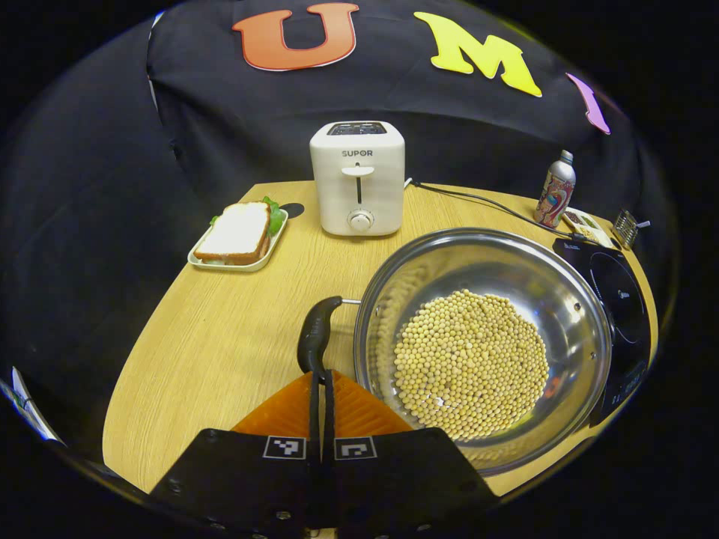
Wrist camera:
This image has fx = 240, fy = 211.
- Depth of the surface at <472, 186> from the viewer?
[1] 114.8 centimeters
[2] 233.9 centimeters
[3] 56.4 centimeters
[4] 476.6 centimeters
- 3
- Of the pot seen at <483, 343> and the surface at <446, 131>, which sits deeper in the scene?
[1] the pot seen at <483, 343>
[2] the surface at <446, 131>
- 2
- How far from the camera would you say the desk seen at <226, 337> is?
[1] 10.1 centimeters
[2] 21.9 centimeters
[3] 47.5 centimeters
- 2
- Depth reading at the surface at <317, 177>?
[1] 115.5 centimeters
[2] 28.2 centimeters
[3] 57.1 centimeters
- 2
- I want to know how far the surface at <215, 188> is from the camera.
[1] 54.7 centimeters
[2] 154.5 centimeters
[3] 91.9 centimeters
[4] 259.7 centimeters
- 1
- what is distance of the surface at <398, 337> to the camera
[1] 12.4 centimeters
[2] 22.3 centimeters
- 2
